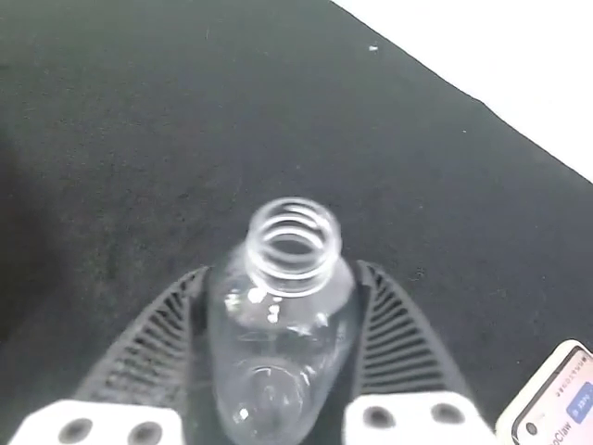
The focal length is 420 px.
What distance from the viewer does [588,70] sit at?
325 mm

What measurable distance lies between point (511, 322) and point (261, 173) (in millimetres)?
152

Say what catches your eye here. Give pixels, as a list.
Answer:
- clear bottle [288, 306]

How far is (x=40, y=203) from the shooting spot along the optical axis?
21.0 centimetres

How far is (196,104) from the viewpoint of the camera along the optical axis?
0.272m

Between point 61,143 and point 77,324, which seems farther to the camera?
point 61,143

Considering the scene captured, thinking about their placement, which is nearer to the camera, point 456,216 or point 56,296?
point 56,296

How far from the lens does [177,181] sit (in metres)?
0.231

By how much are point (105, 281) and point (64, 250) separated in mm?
26

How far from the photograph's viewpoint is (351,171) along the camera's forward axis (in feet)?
0.837

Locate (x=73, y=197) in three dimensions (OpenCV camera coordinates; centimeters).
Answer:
(-11.1, -1.1, 21.5)

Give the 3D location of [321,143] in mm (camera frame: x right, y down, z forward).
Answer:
(20, -48, 266)

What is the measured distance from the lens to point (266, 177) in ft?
0.796

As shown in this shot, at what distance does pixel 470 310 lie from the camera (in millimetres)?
211

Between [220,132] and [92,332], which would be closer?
[92,332]

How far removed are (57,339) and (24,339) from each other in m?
0.013

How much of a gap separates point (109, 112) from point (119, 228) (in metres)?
0.088

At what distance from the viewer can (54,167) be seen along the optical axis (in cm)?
22.5
